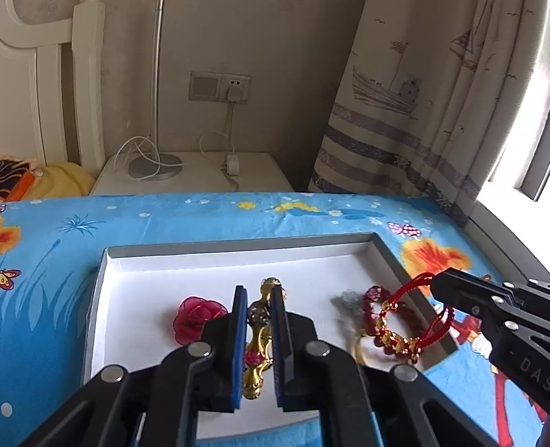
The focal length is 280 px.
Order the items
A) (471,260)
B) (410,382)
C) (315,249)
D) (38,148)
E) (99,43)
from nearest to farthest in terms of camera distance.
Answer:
(410,382), (315,249), (471,260), (99,43), (38,148)

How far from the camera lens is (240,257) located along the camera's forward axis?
0.28 m

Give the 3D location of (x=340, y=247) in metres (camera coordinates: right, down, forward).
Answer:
(0.074, 0.027, 0.316)

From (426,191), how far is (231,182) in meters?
0.47

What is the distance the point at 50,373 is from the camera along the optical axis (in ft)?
0.47

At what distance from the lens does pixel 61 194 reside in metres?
0.55

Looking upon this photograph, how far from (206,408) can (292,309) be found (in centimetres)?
18.8

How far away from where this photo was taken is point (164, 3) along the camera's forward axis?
55.4cm

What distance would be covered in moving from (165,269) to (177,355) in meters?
0.20

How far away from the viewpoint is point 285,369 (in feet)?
0.25

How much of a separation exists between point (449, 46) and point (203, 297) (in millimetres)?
639

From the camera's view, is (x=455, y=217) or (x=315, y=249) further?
(x=455, y=217)

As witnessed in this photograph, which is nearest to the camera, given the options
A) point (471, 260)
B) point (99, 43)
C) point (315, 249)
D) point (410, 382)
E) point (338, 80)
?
point (410, 382)

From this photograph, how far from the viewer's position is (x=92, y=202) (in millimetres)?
310

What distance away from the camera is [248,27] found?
66.6 cm

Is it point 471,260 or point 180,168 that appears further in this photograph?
point 180,168

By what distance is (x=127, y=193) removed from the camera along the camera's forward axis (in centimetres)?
60.3

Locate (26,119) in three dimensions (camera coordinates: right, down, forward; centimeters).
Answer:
(-72.7, -31.1, 55.3)

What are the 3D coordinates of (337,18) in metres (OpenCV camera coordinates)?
(0.202, -0.633, 0.696)

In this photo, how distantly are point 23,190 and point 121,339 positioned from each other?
642 mm

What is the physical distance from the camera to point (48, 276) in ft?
0.69

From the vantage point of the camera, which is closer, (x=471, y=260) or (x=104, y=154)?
(x=471, y=260)

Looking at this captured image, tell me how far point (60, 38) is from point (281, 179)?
2.467 ft
